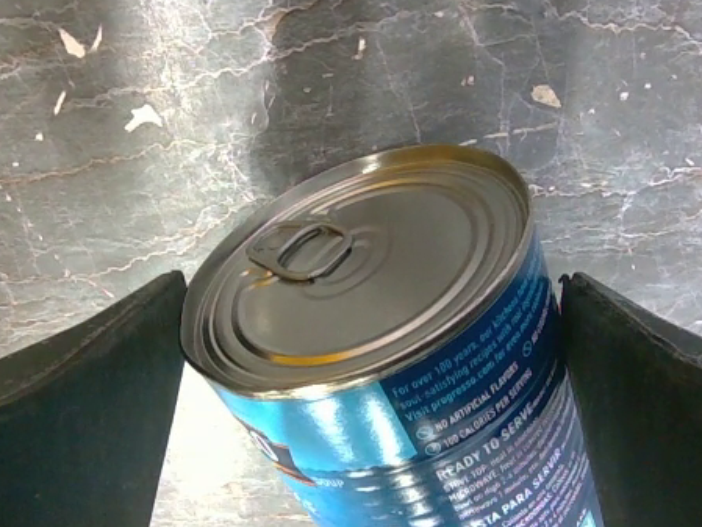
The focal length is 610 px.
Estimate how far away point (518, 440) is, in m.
0.123
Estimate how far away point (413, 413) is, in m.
0.114
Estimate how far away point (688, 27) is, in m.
0.158
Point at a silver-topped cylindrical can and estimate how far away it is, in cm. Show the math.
Position in the image: (371, 321)
Endpoints: (243, 423), (560, 358)
Span in pixels = sqrt((560 - 243)^2 + (423 - 358)^2) = 324 px
Real span: about 6.7 cm
Distance from the camera = focal length * real span / span in pixels = 610 * 6.7 / 324 = 12.6 cm
